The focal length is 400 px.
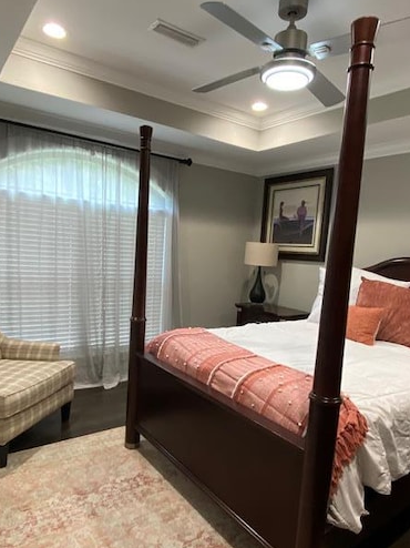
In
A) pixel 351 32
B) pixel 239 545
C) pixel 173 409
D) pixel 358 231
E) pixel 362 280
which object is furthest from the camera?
pixel 358 231

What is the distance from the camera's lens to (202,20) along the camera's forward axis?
2.42 metres

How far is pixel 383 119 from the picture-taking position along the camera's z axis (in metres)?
3.14

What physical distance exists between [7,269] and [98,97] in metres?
1.60

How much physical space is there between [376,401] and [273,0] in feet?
6.90

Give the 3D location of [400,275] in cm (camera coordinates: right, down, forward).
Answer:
(172, 4, 356)

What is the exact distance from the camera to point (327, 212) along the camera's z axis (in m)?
4.35

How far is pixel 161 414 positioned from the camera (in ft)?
7.92

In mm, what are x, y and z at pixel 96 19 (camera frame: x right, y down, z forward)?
(-650, -1499, 2482)

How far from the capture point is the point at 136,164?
4.00 meters

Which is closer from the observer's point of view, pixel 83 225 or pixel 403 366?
pixel 403 366

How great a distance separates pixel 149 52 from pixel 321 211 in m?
2.40

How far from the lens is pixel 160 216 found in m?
4.27

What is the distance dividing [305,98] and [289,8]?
4.46 ft

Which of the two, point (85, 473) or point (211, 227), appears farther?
point (211, 227)

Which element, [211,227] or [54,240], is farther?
[211,227]

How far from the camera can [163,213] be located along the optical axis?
428 cm

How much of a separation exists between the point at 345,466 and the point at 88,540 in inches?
50.5

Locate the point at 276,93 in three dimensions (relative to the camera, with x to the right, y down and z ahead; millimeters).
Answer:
(580, -1456, 3416)

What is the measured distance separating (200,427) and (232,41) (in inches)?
92.8

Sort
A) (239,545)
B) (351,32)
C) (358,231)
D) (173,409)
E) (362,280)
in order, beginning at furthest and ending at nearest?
(358,231)
(362,280)
(173,409)
(239,545)
(351,32)

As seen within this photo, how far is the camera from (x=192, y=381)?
219 centimetres

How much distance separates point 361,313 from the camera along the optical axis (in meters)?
3.06
